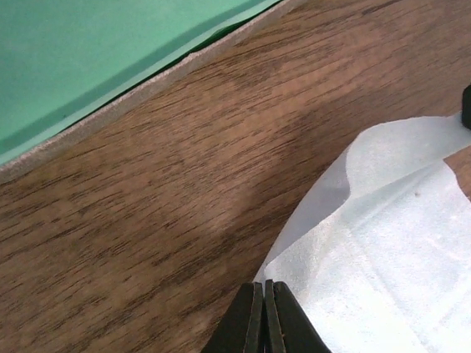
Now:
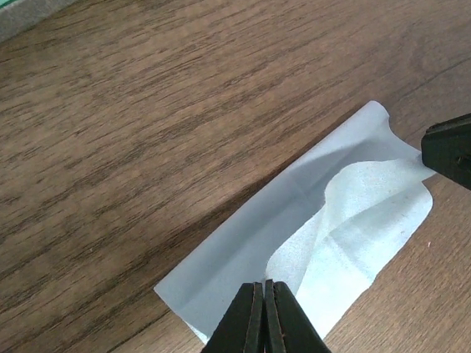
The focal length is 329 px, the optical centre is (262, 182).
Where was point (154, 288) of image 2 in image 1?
out of view
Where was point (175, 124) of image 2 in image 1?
[266, 215]
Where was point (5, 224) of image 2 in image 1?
[90, 326]
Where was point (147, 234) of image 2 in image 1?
hidden
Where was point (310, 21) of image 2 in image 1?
[407, 96]
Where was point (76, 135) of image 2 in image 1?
[165, 228]
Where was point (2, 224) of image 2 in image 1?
[88, 326]
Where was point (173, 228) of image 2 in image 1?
hidden
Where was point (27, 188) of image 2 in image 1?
[114, 286]
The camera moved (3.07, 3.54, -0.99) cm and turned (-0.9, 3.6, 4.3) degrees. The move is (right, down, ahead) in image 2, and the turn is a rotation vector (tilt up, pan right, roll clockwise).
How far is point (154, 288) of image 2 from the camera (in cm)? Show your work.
Same point in image 1: out of view, so can't triangulate
Depth by eye ≈ 12.7 cm
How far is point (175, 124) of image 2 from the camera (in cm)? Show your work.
Same point in image 1: (266, 215)
Lens distortion: small
Without the rotation = (266, 215) rotated by (0.9, -3.6, -4.3) degrees = (248, 210)
Shift in y = 210 - 124 = 86 px
Pixels from centre = 210 - 182 = 28 px
Depth = (focal length × move down - pixels from centre × move ahead) / shift = (329 × 3.54 - 28 × (-0.99)) / 86 = (1164.66 - (-27.72)) / 86 = 1192.38 / 86 = 13.9 cm
